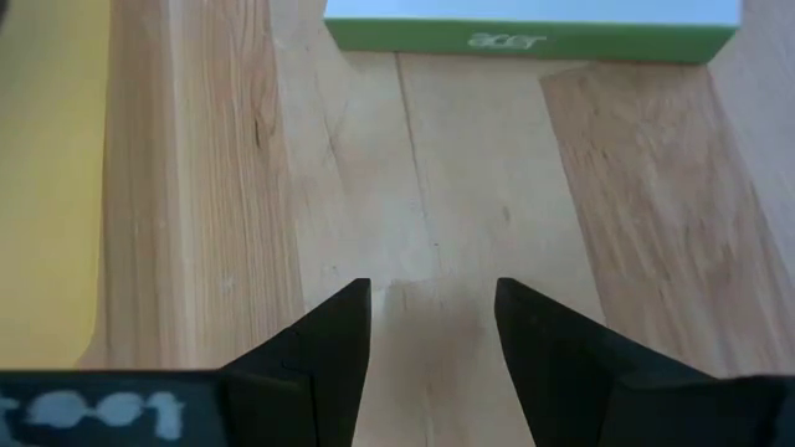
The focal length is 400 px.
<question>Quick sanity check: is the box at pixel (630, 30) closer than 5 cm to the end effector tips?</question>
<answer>No</answer>
